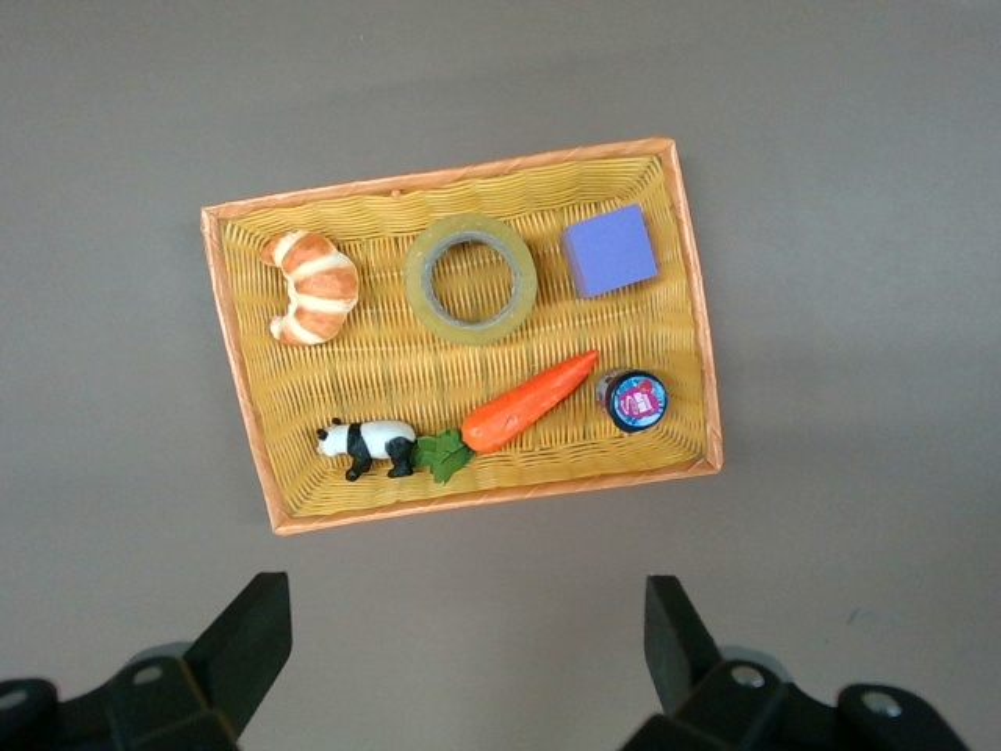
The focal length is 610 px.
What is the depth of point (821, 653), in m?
0.598
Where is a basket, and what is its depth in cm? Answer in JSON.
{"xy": [387, 368], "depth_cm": 57.1}
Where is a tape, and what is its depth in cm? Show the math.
Pixel: (463, 227)
Edge pixels: (440, 219), (500, 338)
Apparent size = √((500 − 440)² + (338 − 219)²) = 133 px
True size ≈ 11.2 cm
Depth = focal length × true size ÷ apparent size = 610 × 11.2 ÷ 133 = 51.4 cm
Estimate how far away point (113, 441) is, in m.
0.580
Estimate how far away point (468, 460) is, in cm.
55.6
